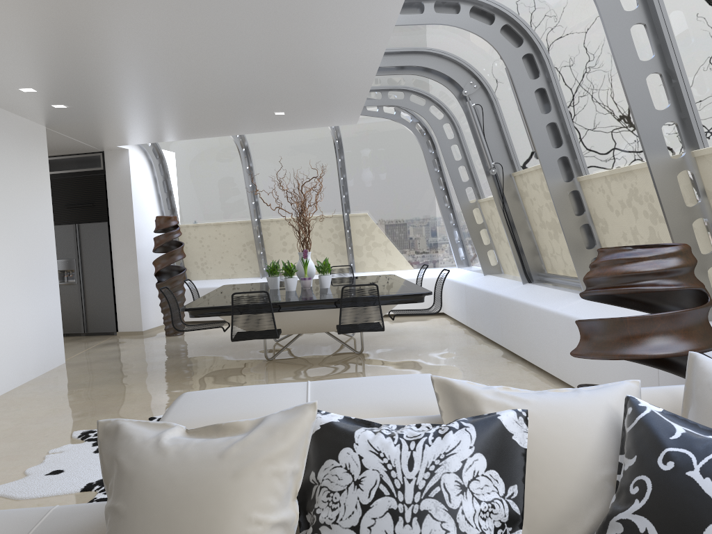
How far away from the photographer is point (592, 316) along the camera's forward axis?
464 cm

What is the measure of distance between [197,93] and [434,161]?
14.7 feet

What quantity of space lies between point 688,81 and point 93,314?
895 centimetres

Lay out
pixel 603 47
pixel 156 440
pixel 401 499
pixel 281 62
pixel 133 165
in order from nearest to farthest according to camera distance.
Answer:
pixel 401 499
pixel 156 440
pixel 603 47
pixel 281 62
pixel 133 165

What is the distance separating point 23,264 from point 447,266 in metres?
6.29

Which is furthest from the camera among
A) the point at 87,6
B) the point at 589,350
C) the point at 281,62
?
the point at 281,62

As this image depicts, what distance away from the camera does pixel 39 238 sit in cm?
713

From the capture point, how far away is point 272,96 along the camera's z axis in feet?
21.8

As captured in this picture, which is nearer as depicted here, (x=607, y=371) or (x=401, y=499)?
(x=401, y=499)

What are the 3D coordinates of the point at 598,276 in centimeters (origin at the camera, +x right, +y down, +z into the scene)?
(113, 4, 288)

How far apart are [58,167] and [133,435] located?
10.9 meters

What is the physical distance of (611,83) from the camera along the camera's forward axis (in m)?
4.23

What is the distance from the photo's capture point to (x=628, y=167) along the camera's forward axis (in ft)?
14.0

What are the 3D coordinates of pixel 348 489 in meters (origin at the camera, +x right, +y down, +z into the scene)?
(-0.02, 0.50, 1.40)

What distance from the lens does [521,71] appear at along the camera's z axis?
16.6 feet

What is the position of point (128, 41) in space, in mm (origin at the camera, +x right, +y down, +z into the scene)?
(-1689, -1678, 4587)

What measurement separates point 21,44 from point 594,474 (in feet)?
15.7

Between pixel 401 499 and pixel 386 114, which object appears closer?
pixel 401 499

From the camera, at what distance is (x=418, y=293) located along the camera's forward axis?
239 inches

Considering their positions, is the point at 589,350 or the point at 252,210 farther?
the point at 252,210

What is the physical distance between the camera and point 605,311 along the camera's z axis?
181 inches

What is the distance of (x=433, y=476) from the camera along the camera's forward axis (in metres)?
1.37

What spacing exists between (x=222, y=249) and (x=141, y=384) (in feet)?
15.8
